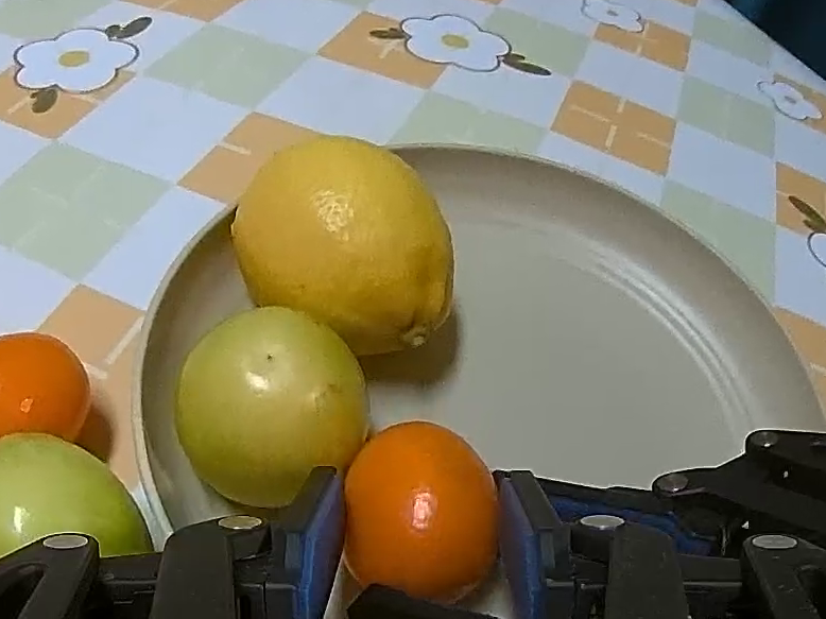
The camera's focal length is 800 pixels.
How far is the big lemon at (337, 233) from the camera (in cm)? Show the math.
Real size ≈ 5.9 cm
Endpoints: (248, 189), (452, 292)
Apparent size = √((452 − 248)² + (292 − 189)²) = 229 px
Depth = focal length × real size / apparent size = 800 × 5.9 / 229 = 20.6 cm
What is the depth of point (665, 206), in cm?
31.6
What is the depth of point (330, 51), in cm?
34.7
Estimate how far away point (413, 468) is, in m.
0.16
